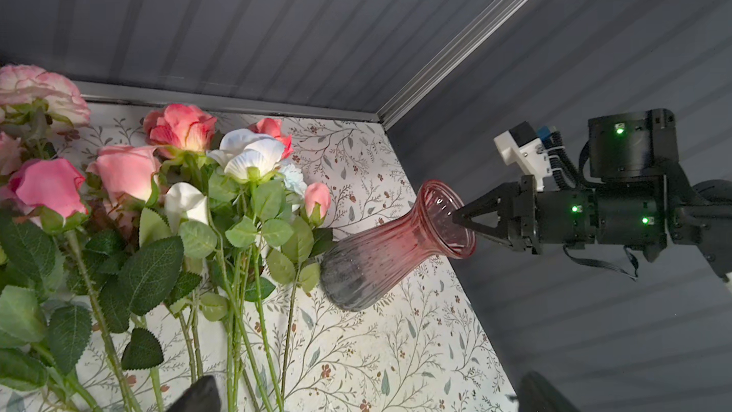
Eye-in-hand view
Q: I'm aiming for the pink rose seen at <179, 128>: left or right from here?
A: left
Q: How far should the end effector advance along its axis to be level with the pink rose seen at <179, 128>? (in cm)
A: roughly 31.0cm
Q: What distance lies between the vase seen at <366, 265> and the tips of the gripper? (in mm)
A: roughly 394mm
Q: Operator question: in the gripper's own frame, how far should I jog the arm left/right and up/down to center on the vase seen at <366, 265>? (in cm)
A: right by 0.1cm / down by 21.1cm
